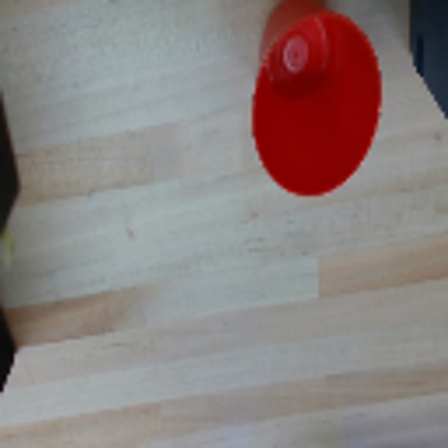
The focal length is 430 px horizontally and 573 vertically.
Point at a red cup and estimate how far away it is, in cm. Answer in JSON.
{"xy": [316, 99], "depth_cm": 33.0}
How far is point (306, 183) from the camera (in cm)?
28.1
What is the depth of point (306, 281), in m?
0.396
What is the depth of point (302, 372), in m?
0.432
